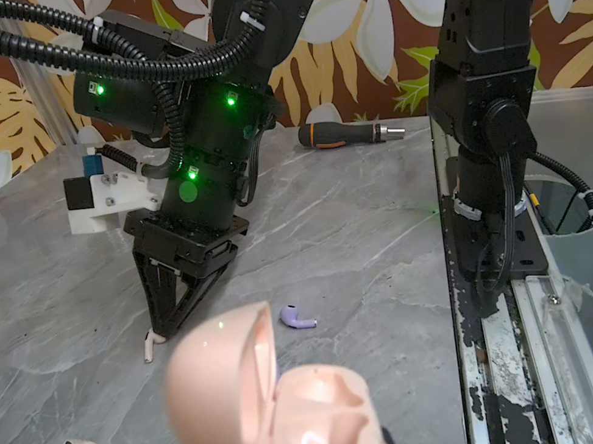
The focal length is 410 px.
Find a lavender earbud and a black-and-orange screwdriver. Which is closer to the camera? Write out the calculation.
Lavender earbud: pixel (291, 320), depth ≈ 35.3 cm
Black-and-orange screwdriver: pixel (327, 134), depth ≈ 59.6 cm
Comparison: 35.3 < 59.6
Closer to the camera: lavender earbud
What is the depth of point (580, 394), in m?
0.27
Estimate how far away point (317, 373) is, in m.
0.08
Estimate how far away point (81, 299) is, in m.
0.43
